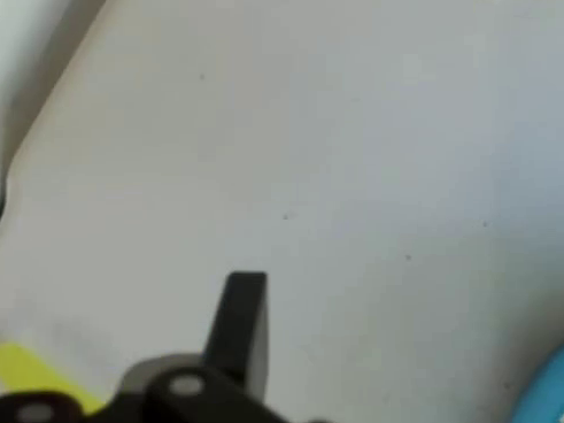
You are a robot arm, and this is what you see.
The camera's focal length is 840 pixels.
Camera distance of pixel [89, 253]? Its depth is about 259 millimetres.
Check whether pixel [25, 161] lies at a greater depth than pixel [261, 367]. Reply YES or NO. YES
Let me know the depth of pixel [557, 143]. I'd say 248 millimetres.
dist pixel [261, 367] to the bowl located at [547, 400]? 108 millimetres
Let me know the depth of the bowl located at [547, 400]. 221 millimetres from the camera.
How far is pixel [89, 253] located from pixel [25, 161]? Best guess: 33 millimetres.
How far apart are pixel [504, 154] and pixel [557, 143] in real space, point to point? Best guess: 16 millimetres.
